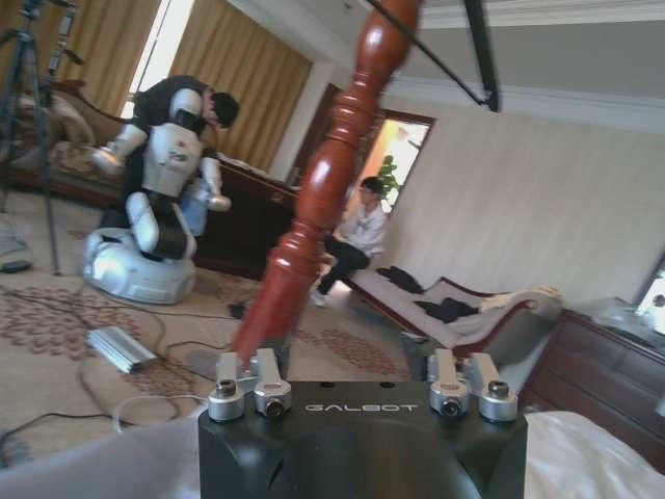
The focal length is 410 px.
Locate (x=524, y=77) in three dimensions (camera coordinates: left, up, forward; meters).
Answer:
(-1.710, 1.517, 3.501)

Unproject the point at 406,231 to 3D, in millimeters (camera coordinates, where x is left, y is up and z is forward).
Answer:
(-853, 223, 4375)

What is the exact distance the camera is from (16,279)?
182.1 centimetres

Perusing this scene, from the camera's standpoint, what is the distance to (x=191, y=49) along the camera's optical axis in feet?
14.974

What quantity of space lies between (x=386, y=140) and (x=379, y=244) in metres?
1.711

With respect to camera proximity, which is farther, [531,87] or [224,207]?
[531,87]

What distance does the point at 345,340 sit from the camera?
299.7 cm

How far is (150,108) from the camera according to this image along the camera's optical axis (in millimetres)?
2367

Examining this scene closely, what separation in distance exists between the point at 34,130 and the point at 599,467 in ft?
11.586

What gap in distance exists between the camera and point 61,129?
3.083 m

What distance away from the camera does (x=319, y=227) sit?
634 millimetres

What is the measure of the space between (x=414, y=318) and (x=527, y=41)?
7.258 ft

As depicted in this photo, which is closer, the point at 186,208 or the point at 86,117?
the point at 186,208

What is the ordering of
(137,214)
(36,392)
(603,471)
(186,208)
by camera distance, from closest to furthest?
(603,471)
(36,392)
(137,214)
(186,208)

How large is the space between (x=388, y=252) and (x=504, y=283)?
1.350 metres

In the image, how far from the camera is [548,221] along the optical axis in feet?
10.946

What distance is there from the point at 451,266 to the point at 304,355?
2.011 metres

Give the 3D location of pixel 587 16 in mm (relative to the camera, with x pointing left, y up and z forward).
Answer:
(-1593, 1444, 2464)

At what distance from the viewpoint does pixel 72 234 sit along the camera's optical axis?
2.592 meters

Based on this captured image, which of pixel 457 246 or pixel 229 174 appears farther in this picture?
pixel 457 246

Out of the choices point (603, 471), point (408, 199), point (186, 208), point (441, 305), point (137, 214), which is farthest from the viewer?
point (408, 199)

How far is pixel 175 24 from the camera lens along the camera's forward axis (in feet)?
14.345

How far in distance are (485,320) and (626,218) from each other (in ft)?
4.303
